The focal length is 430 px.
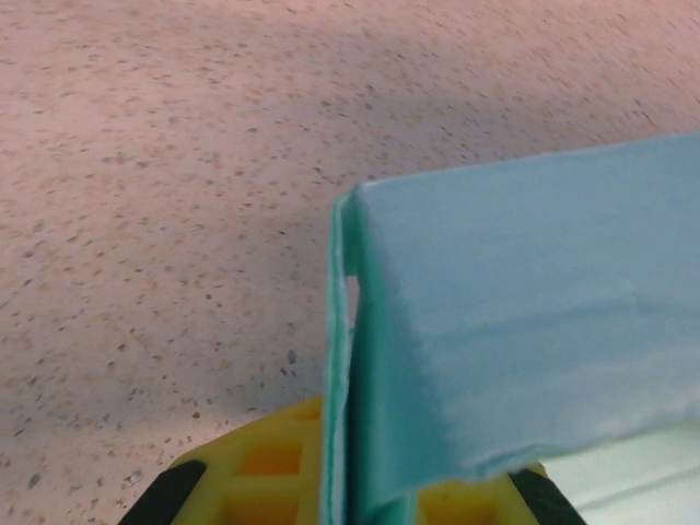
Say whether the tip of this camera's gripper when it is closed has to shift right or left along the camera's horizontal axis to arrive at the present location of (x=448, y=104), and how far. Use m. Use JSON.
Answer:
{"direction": "right", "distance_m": 0.052}

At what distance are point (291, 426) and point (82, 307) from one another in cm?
12.8

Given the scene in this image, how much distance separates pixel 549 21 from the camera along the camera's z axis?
0.265 metres

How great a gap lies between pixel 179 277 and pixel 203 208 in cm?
3.2

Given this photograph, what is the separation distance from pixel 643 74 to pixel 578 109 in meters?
0.064

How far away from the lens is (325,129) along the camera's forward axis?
0.683ft

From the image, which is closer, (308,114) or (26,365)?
(26,365)

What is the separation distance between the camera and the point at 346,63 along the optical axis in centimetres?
22.3

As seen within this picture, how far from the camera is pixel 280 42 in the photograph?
0.720ft

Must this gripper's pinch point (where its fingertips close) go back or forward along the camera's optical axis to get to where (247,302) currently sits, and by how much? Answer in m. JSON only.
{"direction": "forward", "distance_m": 0.082}

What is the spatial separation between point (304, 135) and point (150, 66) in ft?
0.262

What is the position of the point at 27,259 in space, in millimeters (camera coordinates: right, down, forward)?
(-125, -1, 164)

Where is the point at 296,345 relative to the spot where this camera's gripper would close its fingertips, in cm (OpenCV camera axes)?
(-2.3, 0.0, 8.1)

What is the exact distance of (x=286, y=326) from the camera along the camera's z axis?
0.574 ft

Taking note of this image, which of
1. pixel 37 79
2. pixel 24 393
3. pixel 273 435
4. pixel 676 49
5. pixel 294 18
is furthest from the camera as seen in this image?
pixel 676 49

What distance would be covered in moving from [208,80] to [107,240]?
0.090 meters

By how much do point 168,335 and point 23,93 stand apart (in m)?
0.126

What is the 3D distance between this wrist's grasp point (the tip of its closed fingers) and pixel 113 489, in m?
0.108

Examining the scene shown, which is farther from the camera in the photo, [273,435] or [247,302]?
[247,302]

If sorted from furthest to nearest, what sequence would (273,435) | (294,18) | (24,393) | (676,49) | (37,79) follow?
(676,49) > (294,18) > (37,79) > (24,393) > (273,435)

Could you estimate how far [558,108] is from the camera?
243 mm

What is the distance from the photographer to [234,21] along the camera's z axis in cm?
21.8

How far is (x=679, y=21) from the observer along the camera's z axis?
0.291 m

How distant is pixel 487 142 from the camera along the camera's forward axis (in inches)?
8.87

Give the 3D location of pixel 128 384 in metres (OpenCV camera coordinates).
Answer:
(-0.082, 0.046, 0.157)

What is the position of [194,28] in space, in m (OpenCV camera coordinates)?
(-0.078, -0.117, 0.212)

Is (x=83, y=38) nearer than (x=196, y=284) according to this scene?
No
